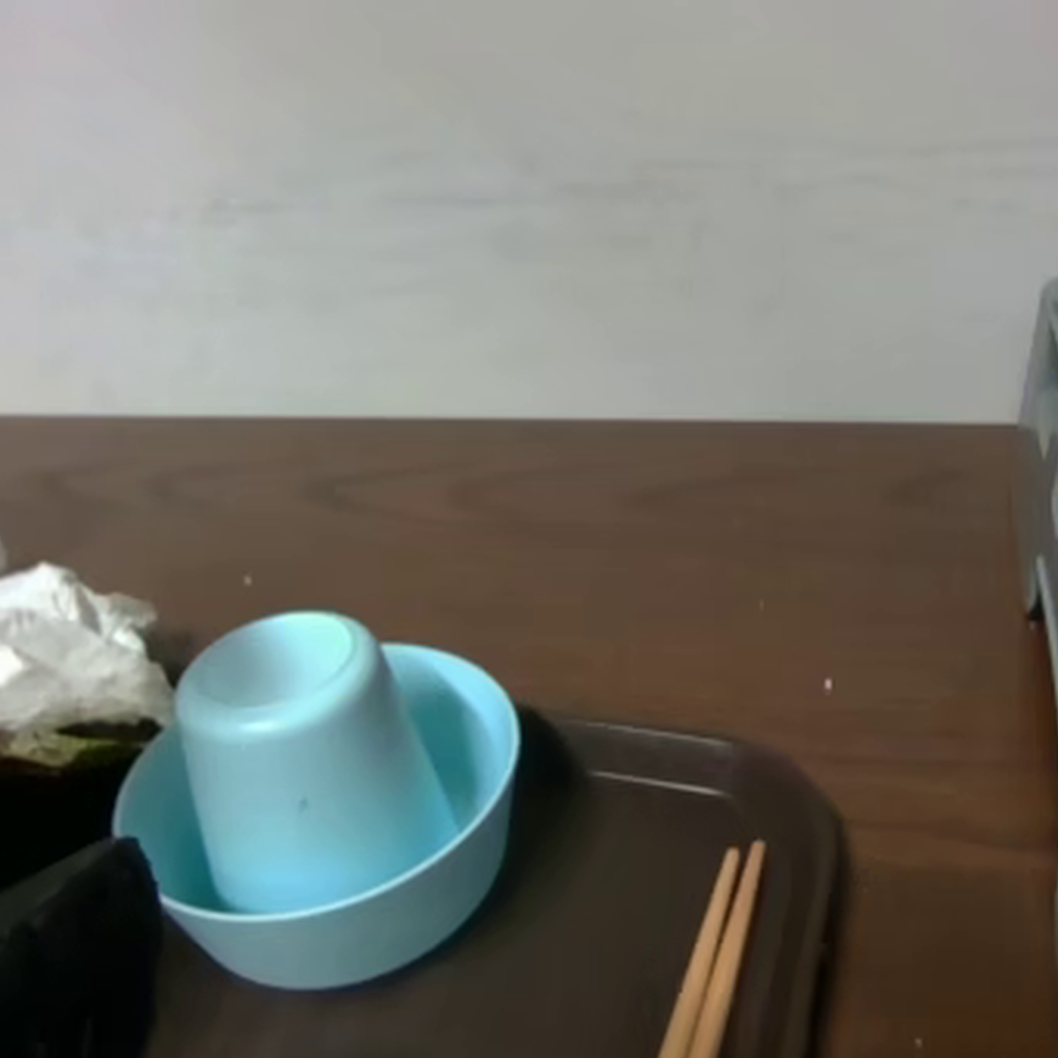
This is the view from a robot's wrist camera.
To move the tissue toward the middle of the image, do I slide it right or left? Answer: right
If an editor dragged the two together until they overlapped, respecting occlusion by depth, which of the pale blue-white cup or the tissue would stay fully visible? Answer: the pale blue-white cup
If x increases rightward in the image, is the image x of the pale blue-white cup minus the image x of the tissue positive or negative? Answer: positive
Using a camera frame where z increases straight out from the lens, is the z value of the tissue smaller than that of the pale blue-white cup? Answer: no
